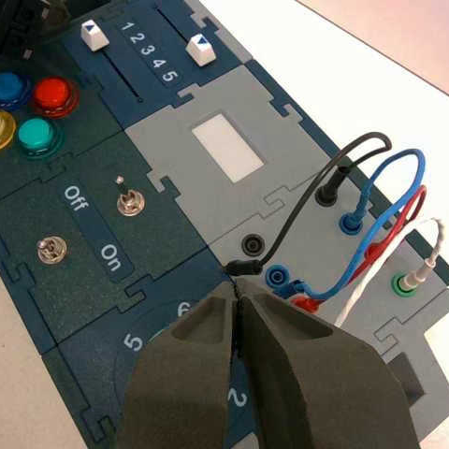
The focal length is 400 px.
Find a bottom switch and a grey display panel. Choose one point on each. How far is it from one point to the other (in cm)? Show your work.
Bottom switch: at (50, 248), depth ≈ 23.2 cm
Grey display panel: at (226, 148), depth ≈ 25.9 cm
Difference across the image ≈ 12.2 cm
Depth difference = 25.9 - 23.2 = 2.7 cm
Straight-line distance = sqrt(difference across the image^2 + depth difference^2) = sqrt(12.2^2 + 2.7^2) = 12.5 cm
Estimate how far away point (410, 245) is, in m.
0.233
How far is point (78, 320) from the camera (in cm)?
21.8
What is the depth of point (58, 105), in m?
0.265
